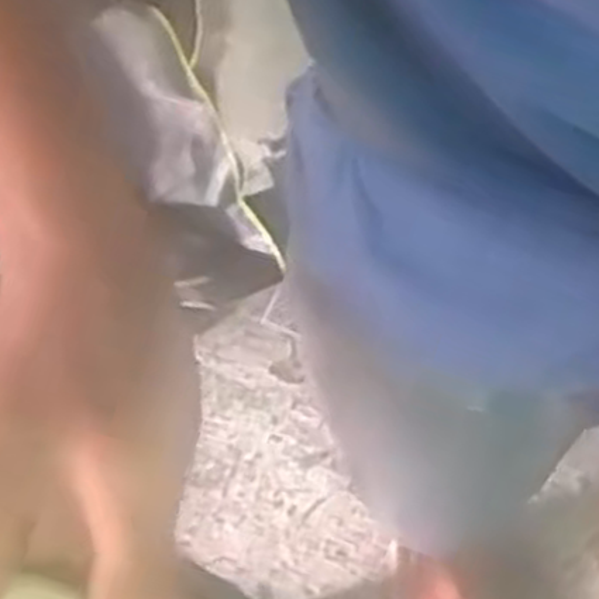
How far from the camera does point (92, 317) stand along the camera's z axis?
0.987 ft

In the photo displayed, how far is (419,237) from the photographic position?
45.4cm

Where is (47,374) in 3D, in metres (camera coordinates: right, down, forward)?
(-0.065, 0.020, 0.287)

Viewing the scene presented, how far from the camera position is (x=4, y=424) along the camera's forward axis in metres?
0.277

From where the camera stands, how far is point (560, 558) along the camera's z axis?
1192 millimetres

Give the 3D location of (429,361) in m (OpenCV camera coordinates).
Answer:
(0.063, 0.030, 0.514)

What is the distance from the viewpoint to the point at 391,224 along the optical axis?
1.501ft

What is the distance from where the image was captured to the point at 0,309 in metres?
0.308

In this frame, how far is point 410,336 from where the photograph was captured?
19.64 inches

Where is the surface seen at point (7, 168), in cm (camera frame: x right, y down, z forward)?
(-8.0, -3.5, 32.0)

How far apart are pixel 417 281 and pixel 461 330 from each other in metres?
0.034

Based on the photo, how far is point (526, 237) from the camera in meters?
0.430

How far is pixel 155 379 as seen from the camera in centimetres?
29.9
